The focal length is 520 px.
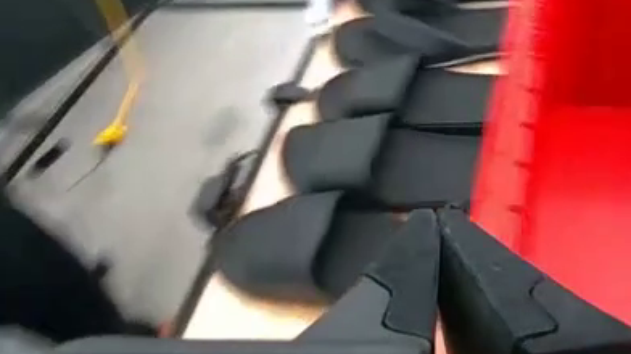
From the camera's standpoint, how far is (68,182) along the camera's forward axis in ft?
6.837

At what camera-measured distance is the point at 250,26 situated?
236.3 centimetres

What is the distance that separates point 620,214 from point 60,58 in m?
2.635

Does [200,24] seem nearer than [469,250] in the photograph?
No

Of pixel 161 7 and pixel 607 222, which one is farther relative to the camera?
pixel 161 7

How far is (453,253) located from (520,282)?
0.049 feet

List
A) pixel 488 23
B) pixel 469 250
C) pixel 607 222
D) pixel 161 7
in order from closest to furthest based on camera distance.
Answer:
pixel 469 250 → pixel 607 222 → pixel 488 23 → pixel 161 7

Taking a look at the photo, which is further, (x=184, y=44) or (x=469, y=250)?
(x=184, y=44)

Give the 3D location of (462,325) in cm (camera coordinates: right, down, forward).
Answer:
(2.4, 2.4, 8.2)

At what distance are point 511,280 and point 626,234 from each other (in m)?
0.453

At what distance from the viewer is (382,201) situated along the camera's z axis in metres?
0.522

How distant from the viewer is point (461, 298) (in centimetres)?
8.1

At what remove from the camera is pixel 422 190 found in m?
0.518

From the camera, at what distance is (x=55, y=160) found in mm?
2193

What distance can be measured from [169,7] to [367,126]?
7.978 feet

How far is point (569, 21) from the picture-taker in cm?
44.0

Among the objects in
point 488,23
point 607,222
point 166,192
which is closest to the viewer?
point 607,222

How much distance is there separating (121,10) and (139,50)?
0.340 m

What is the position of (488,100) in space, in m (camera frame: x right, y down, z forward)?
(0.195, -0.086, 0.560)

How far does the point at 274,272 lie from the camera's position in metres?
0.494

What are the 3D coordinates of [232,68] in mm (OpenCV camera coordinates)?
(-340, -459, 2212)

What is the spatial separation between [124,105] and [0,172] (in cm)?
53.7

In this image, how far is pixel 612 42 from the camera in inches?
17.72
